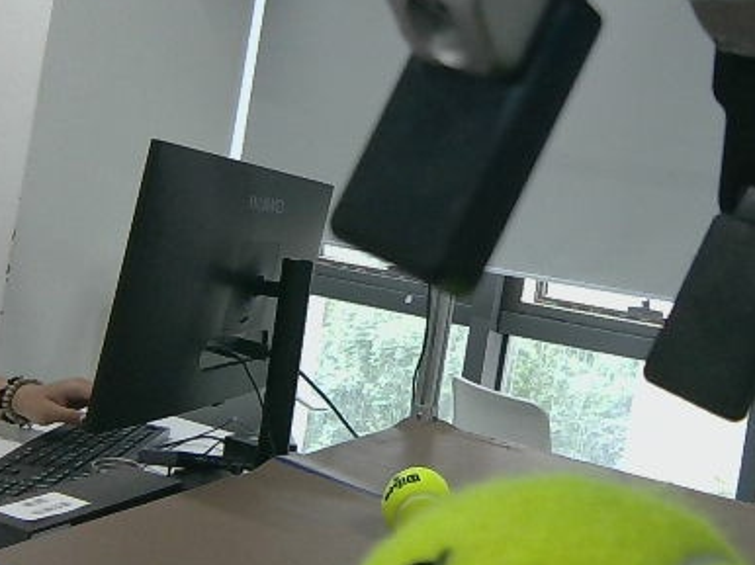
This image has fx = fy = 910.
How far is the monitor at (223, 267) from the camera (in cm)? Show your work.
Physical span ≈ 31.4 cm
Edges: (191, 411), (247, 163)
Apparent span = √((247 - 191)² + (411 - 163)²) = 254 px
Distance = focal length × physical span / apparent span = 910 × 31.4 / 254 = 112.5 cm
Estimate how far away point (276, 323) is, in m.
1.178
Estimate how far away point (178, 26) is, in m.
2.481
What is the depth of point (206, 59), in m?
2.614
